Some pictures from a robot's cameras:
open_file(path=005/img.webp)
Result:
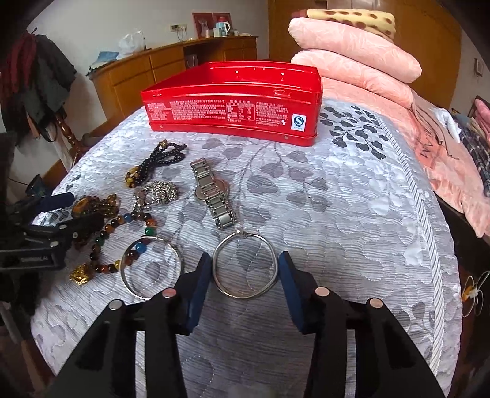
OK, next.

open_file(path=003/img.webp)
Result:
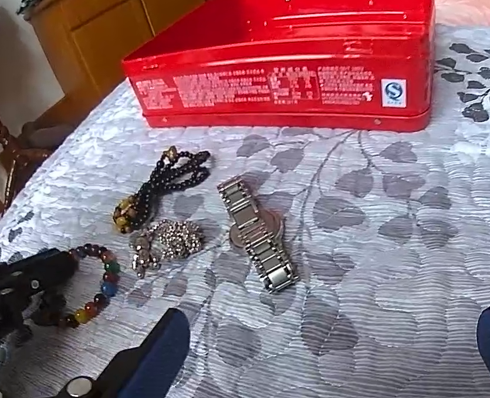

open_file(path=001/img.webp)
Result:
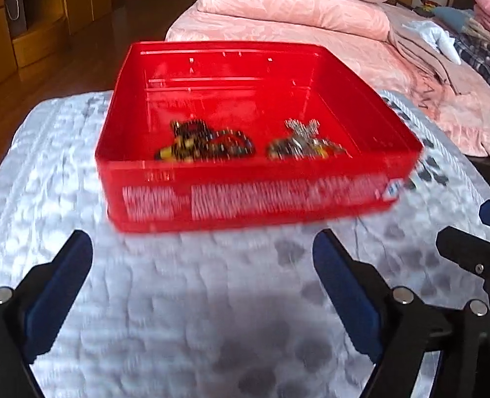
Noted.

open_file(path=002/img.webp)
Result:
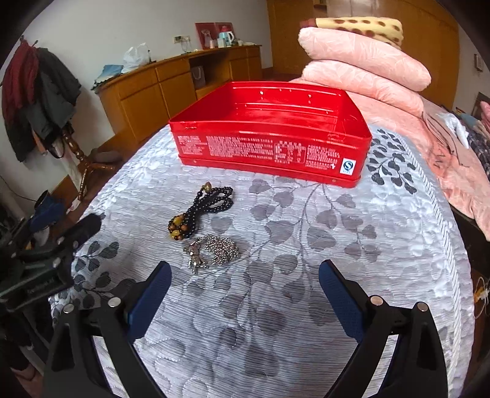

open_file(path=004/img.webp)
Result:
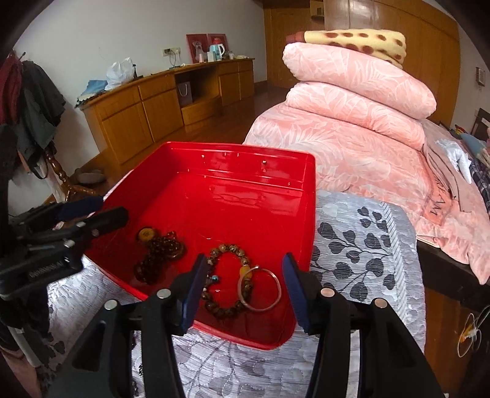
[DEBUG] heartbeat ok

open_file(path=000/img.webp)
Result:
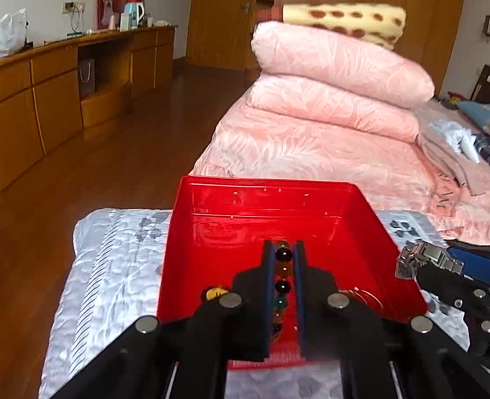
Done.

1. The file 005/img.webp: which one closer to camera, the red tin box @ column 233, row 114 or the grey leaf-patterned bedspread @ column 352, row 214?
The grey leaf-patterned bedspread.
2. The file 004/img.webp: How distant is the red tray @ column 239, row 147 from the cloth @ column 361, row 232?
214mm.
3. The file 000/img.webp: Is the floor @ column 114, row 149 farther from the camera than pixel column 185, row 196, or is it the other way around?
The floor @ column 114, row 149.
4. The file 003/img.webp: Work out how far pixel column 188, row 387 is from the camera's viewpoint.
146mm.
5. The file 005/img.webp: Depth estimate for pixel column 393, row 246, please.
121mm.
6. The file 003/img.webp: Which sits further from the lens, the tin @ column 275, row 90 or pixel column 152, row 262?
The tin @ column 275, row 90.
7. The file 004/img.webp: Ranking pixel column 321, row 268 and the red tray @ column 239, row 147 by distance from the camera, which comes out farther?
The red tray @ column 239, row 147.
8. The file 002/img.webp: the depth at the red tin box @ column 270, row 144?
194mm.
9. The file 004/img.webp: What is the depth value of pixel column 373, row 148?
509mm.
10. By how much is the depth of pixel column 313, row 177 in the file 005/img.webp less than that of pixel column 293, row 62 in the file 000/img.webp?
610mm.
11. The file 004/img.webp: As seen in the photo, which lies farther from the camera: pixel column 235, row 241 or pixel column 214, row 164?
Pixel column 214, row 164.
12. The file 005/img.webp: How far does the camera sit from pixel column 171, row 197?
160mm.
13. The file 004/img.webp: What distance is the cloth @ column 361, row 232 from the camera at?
222mm.
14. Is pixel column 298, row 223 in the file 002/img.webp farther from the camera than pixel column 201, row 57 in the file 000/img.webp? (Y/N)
N.
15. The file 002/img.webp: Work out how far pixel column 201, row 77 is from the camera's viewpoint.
1578mm.
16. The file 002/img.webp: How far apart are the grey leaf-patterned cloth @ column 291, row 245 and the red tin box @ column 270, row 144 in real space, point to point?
108mm.
